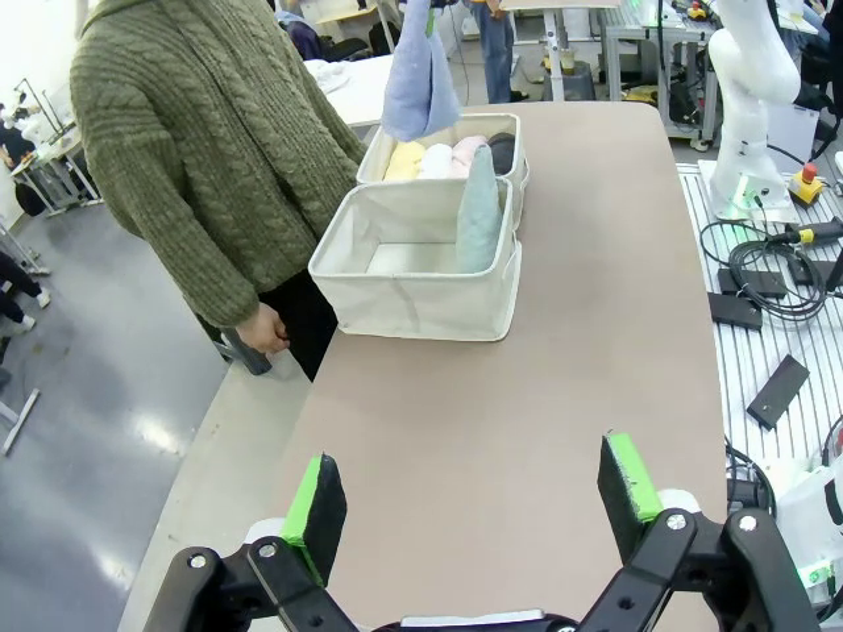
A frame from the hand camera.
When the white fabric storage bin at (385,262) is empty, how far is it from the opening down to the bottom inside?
around 12.9 cm
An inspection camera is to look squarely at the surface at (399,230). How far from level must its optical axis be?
around 2°
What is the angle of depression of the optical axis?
around 48°
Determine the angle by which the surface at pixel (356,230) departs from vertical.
around 5°
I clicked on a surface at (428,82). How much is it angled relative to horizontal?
around 86°
